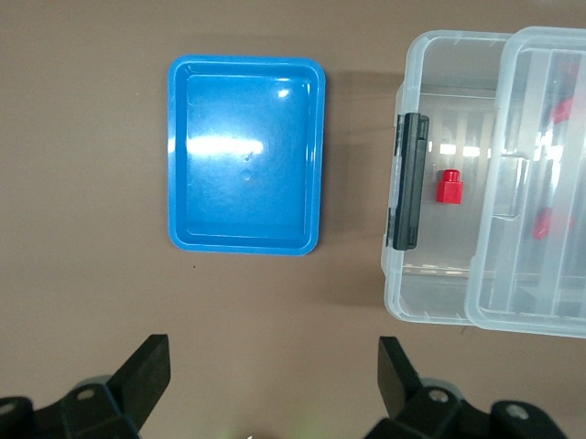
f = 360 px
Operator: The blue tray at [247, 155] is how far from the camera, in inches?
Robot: around 25 in
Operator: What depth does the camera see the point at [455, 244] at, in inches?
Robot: around 25 in
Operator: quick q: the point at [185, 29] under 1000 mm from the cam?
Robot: yes
